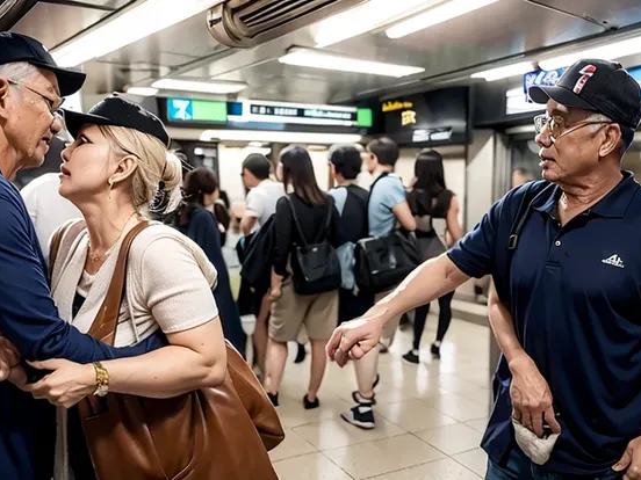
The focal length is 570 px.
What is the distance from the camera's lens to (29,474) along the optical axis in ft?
4.33

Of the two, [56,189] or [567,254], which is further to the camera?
[56,189]

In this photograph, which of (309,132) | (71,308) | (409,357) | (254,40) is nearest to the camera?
(71,308)

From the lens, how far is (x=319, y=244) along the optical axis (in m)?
3.66

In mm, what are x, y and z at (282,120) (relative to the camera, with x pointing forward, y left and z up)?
(6553, 439, 1387)

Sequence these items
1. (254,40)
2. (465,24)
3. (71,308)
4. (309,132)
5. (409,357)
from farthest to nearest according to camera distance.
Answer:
1. (309,132)
2. (409,357)
3. (465,24)
4. (254,40)
5. (71,308)

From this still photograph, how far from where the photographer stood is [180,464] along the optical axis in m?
1.25

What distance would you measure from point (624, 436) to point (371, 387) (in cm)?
228

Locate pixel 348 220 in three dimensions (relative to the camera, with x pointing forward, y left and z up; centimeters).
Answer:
(383, -19, 13)

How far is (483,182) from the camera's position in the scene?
20.9 ft

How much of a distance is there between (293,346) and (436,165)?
7.36 ft

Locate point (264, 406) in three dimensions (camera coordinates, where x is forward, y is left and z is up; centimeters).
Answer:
(146, 15, -43)

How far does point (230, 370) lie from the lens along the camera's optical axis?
143cm

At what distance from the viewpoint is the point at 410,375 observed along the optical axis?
4635 millimetres

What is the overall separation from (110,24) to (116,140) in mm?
2333

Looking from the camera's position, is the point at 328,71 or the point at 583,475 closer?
the point at 583,475

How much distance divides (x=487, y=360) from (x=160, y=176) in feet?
13.9

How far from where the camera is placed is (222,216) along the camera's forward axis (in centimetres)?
448

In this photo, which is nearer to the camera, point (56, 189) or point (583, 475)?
point (583, 475)

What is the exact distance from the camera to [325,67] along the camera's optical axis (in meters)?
4.93

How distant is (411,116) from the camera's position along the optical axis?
6.86 meters

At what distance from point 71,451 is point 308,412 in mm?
2617

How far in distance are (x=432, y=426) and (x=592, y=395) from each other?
235cm
